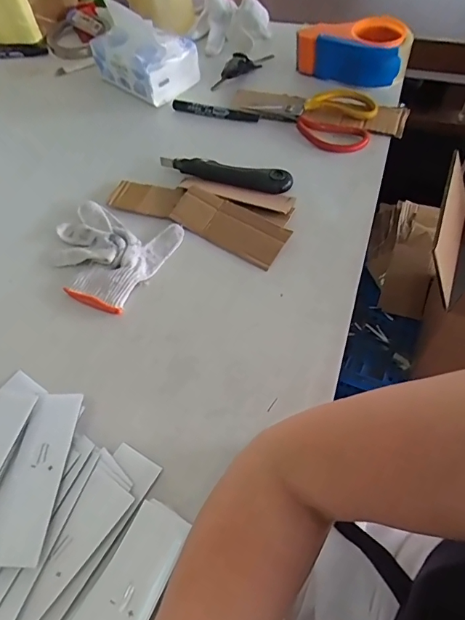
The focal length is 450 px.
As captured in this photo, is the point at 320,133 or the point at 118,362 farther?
the point at 320,133

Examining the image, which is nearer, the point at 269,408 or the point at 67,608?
the point at 67,608

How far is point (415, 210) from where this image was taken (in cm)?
96.8

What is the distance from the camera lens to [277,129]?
0.620 metres

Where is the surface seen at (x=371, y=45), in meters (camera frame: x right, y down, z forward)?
(0.189, -0.361, 0.615)

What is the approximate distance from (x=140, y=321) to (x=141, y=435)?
12.3 centimetres

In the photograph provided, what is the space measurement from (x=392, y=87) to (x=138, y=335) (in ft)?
1.716

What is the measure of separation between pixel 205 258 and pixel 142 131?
0.910ft

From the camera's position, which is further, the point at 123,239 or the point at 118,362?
the point at 123,239

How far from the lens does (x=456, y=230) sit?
0.574 m

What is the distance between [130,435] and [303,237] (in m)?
0.274

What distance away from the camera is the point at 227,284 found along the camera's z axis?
0.491m

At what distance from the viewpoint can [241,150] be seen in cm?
62.3

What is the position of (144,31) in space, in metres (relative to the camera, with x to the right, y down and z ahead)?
(-0.119, -0.378, 0.613)

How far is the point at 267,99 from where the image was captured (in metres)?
0.643

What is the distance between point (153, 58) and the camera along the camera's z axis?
62.9 cm

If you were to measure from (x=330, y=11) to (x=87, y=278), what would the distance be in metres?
0.681

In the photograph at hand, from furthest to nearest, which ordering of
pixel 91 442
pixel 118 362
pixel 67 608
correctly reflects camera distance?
pixel 118 362 → pixel 91 442 → pixel 67 608

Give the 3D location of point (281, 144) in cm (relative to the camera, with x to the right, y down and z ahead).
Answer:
(6.5, -22.1, 60.3)

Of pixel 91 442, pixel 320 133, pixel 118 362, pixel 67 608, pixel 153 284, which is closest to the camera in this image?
pixel 67 608

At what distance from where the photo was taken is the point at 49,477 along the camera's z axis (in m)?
0.359

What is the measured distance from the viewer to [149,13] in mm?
761

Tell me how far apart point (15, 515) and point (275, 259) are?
0.337m
